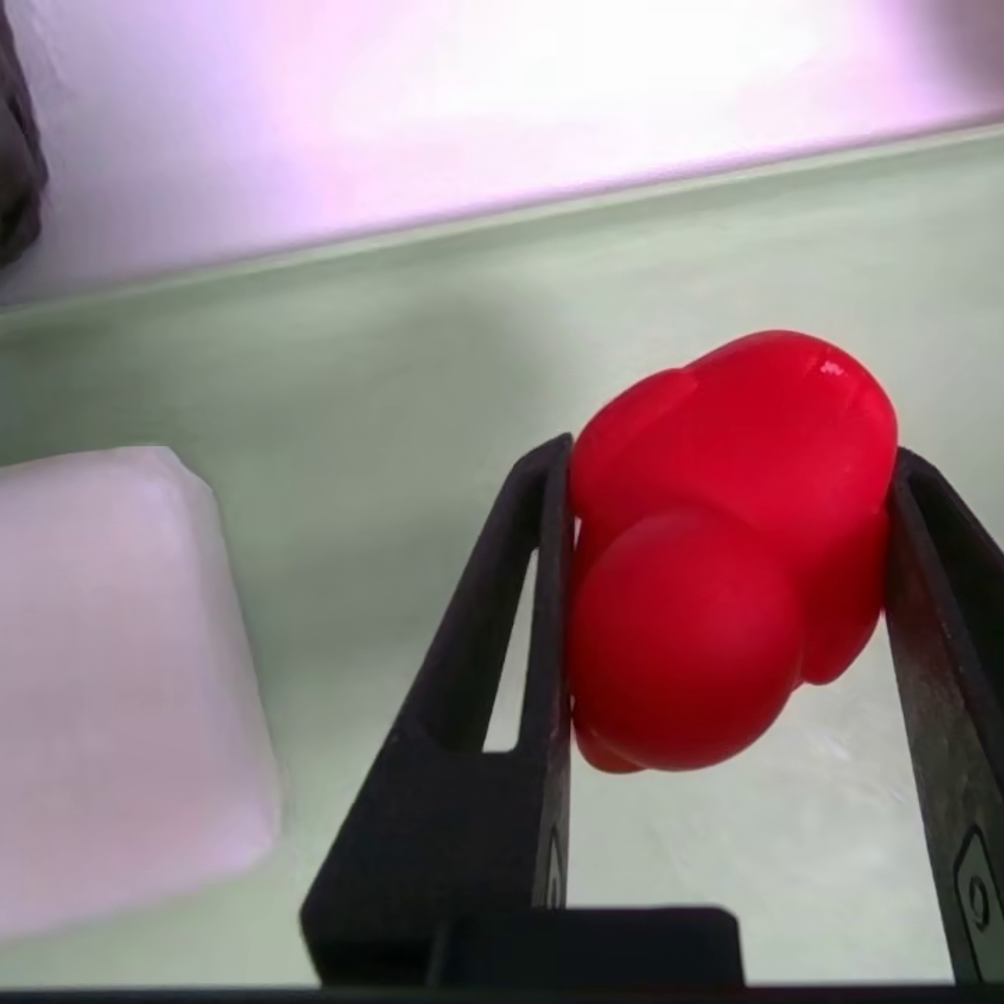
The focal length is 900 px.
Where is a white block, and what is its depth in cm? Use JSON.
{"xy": [49, 625], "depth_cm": 16.4}
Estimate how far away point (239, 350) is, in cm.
19.7
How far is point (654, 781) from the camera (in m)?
0.21
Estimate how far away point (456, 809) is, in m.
0.07
